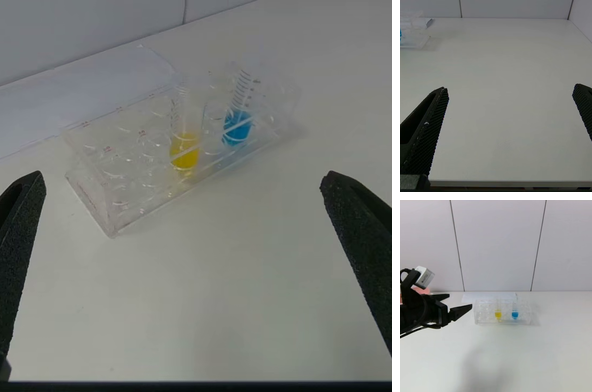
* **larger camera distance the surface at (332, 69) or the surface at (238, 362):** the surface at (332, 69)
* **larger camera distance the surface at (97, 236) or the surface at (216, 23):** the surface at (216, 23)
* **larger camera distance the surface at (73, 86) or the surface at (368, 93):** the surface at (368, 93)
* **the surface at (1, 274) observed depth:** 8 cm
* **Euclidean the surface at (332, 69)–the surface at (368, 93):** 6 cm
